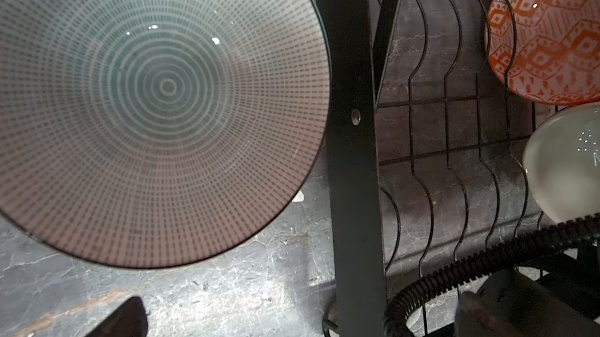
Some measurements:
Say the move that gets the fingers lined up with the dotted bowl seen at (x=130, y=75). left 7.2 cm and up 4.8 cm
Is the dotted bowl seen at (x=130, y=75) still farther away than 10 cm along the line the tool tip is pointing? nope
